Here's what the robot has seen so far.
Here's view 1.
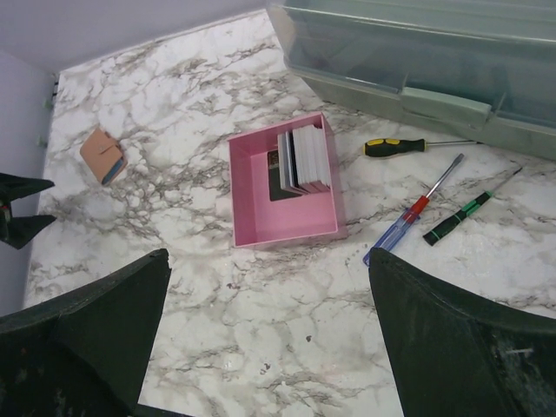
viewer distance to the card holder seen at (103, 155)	69.5 cm.
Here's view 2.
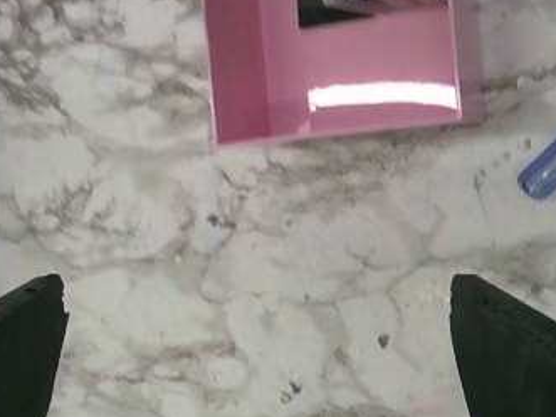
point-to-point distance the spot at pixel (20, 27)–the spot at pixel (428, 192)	38.3 cm.
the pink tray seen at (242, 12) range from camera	43.5 cm.
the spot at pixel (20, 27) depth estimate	57.0 cm.
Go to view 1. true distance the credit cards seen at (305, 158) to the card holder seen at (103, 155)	45.6 cm.
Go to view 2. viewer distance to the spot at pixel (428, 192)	41.9 cm.
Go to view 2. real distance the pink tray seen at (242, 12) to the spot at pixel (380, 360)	25.0 cm.
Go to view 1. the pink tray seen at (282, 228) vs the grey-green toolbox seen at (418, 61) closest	The grey-green toolbox.
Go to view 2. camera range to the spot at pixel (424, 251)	42.5 cm.
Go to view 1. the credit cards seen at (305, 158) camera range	48.0 cm.
